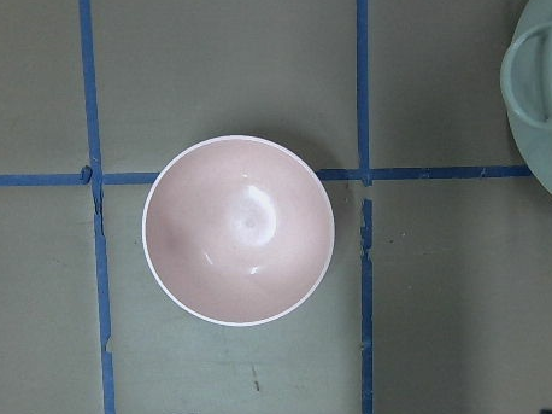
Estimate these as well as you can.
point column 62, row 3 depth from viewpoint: 50.0 cm
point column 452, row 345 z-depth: 49.8 cm
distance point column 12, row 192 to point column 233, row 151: 21.4 cm
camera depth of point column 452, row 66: 47.8 cm
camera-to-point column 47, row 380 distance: 53.1 cm
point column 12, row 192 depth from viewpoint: 51.8 cm
